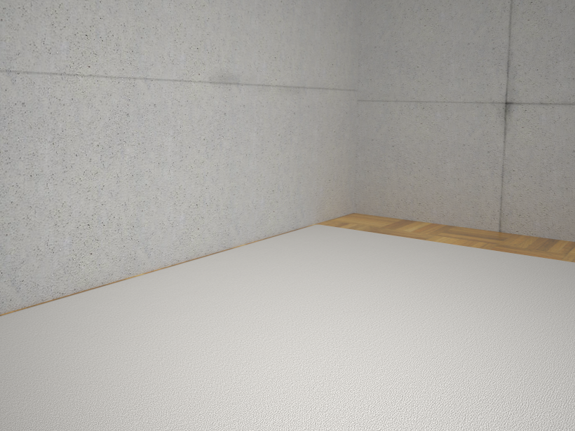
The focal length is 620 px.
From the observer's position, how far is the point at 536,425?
2.15 metres

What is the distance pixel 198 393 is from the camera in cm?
233

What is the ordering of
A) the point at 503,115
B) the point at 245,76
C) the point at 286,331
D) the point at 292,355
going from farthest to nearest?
1. the point at 503,115
2. the point at 245,76
3. the point at 286,331
4. the point at 292,355

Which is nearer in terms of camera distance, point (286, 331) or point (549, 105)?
point (286, 331)

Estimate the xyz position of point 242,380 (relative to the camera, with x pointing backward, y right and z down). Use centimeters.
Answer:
(-244, -17, 63)

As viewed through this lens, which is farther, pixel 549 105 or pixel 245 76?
pixel 549 105

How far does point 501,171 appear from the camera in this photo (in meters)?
5.19

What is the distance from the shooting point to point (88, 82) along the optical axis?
10.9 ft

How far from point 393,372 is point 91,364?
1.21m

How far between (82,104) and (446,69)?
129 inches

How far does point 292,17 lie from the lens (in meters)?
4.82

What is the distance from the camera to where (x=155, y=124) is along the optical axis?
12.4ft

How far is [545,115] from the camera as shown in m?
4.92

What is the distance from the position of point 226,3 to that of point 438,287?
2.34 m

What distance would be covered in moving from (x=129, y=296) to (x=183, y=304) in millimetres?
337

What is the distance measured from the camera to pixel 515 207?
5172mm

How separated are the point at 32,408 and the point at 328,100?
3831 millimetres

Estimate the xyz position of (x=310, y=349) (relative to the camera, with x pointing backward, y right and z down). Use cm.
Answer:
(-275, 10, 58)

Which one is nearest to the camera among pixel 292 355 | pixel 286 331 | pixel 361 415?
pixel 361 415

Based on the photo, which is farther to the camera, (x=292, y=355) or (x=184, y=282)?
(x=184, y=282)

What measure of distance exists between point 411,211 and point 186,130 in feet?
8.32

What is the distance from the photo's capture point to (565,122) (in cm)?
485

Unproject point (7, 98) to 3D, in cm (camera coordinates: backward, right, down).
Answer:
(-296, -135, -56)
